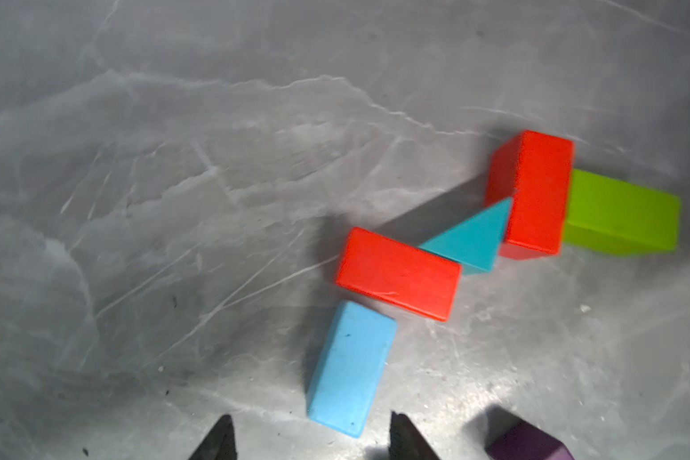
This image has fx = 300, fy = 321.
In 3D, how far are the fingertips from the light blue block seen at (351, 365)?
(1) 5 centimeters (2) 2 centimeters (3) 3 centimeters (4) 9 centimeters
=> (1)
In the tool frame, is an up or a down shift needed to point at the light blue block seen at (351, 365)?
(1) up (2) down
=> (2)
